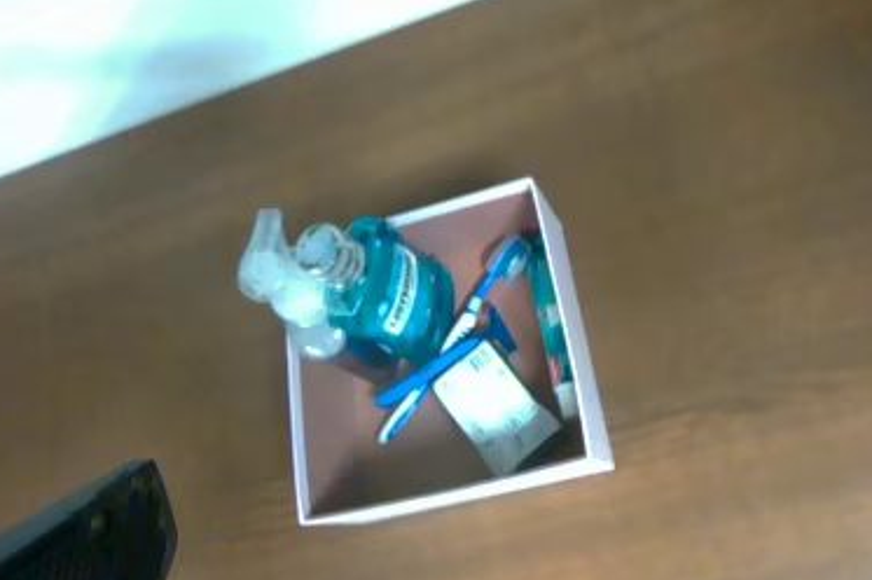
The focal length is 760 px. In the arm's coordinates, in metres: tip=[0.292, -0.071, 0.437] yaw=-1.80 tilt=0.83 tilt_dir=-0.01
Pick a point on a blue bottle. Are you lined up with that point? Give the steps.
Blue bottle: at (386, 281)
Where the gripper would land if it went straight down: (693, 519)
Error right in the image ≈ -0.178 m
Error up in the image ≈ 0.142 m
Image right, in the arm's axes = (cos(yaw), sin(yaw)) = (cos(-1.80), sin(-1.80)) = (-0.227, -0.974)
Image up, in the arm's axes = (-sin(yaw), cos(yaw)) = (0.974, -0.227)
Move = error right × image right + error up × image up = -0.178 × (-0.227, -0.974) + 0.142 × (0.974, -0.227) = (0.179, 0.141) m
Target = tip + move = (0.292, -0.071) + (0.179, 0.141) = (0.471, 0.070) m
Distance to move = √(0.179² + 0.141²) = 0.228 m
Lined up (within 0.02 m)? 0.228 ≥ 0.02, so no
